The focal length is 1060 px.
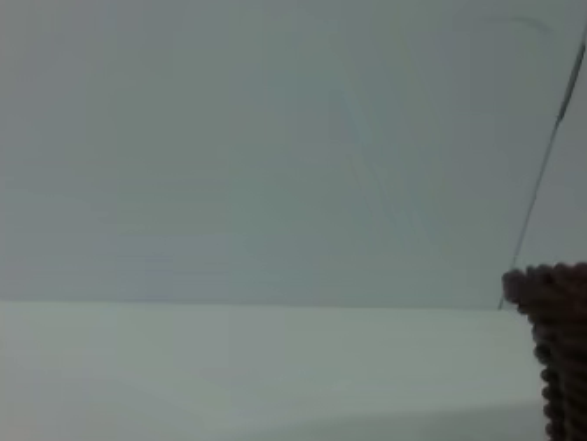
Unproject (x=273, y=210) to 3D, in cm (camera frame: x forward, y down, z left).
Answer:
(66.2, -0.6, 1.2)

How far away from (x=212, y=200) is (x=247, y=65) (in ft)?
0.28

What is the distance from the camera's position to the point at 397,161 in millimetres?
688

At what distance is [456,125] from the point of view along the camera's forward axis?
69.6cm

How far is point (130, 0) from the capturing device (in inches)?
22.63

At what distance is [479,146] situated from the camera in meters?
0.71

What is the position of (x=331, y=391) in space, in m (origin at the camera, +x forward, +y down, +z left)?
(0.595, 0.095, -0.021)

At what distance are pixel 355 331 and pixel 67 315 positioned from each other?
18.9 cm

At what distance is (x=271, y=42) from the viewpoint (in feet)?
2.04

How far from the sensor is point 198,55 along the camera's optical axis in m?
0.60

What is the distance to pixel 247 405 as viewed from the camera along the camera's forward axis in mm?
555

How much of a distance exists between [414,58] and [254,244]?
0.15 metres

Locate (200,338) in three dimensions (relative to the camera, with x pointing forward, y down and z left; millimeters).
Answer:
(624, 70, 55)

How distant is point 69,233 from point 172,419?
0.467 feet

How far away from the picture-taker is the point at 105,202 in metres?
0.61

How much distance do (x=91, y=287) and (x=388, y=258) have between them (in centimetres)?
20.3

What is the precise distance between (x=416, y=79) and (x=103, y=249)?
221mm

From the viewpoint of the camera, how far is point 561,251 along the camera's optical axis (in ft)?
2.54
